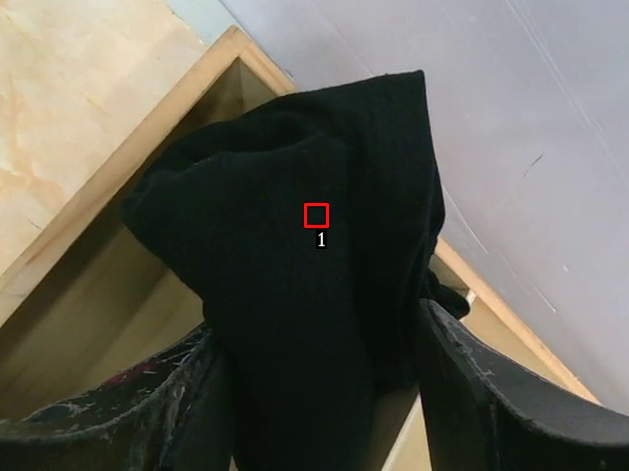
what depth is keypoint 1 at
12 cm
